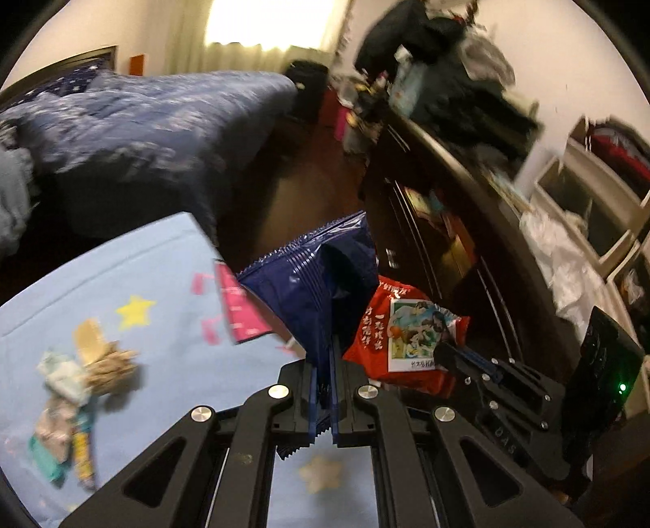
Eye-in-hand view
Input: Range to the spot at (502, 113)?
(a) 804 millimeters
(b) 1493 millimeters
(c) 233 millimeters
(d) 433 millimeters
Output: d
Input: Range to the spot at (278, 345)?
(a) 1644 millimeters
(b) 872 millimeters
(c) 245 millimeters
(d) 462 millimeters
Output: c
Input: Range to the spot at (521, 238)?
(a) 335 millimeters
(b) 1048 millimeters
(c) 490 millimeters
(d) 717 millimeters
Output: a
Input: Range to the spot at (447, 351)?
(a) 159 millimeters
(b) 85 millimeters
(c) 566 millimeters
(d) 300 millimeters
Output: a
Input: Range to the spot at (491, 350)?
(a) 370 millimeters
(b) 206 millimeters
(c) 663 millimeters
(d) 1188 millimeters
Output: a
